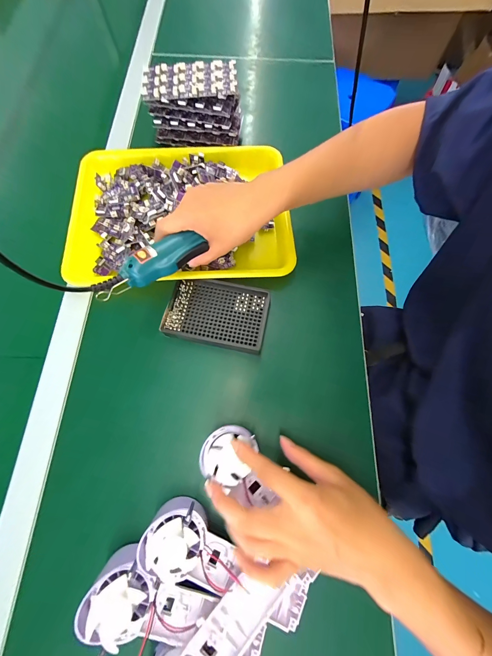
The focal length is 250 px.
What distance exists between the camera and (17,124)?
113.0 centimetres

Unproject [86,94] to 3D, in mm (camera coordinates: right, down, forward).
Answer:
(-757, -1108, 1189)

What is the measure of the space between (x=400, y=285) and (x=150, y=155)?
42.69 inches

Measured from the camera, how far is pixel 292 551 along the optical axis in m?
0.21

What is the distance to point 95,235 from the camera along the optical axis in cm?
40.2

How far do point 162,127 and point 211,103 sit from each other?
95mm

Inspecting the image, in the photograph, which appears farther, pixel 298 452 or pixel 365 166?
pixel 365 166

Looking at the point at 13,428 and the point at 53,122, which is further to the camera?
the point at 53,122

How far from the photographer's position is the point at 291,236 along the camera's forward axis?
0.37m

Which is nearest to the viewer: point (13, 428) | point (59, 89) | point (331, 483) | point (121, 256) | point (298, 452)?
point (331, 483)

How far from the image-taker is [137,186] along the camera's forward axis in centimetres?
40.2

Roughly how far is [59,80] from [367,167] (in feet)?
4.92

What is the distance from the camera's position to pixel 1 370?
86.2 centimetres

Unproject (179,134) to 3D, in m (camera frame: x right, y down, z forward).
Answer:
(-0.116, -0.340, 0.440)

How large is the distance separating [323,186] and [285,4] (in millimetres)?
888

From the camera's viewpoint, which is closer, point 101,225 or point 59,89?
point 101,225

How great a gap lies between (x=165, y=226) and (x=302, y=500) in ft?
1.03

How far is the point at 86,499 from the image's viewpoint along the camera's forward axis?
31.2cm

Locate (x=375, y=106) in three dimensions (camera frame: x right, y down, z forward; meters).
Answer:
(0.527, -0.900, 1.017)

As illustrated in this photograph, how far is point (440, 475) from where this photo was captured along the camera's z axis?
311 mm

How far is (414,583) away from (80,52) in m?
1.80

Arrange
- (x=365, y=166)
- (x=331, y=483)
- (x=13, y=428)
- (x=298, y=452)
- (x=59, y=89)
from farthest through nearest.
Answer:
(x=59, y=89) → (x=13, y=428) → (x=365, y=166) → (x=298, y=452) → (x=331, y=483)

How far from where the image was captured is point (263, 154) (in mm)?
433
